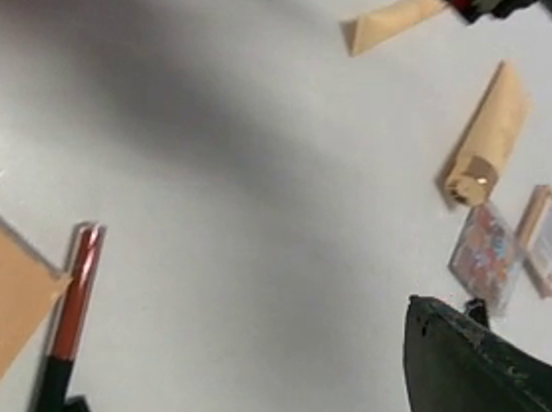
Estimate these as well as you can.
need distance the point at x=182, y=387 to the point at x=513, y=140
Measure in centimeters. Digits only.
35.0
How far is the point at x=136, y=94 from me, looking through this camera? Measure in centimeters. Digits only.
40.1
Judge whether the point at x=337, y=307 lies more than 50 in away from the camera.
no
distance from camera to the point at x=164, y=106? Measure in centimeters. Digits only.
41.4
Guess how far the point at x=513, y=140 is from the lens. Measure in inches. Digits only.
24.7
